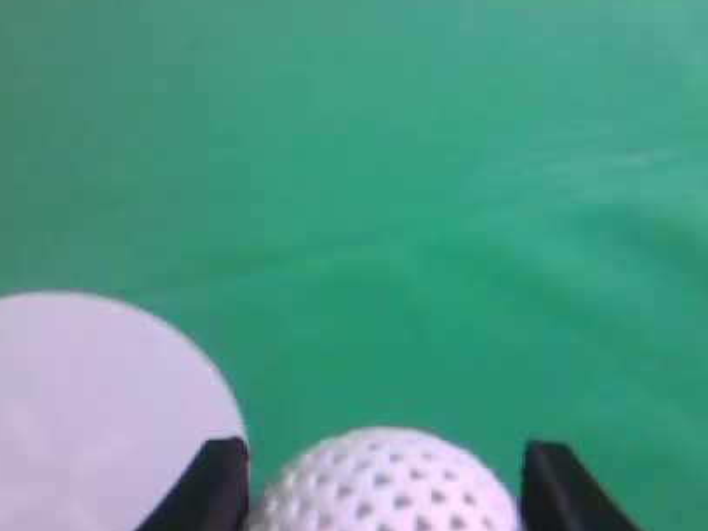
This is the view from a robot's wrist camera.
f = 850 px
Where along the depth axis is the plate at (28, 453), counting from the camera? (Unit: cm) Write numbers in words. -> twenty-seven centimetres
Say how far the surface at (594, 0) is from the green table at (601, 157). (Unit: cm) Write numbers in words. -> five centimetres
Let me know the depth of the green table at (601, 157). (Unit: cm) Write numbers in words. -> twenty-eight centimetres
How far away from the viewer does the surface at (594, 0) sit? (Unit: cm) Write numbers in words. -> twenty-eight centimetres
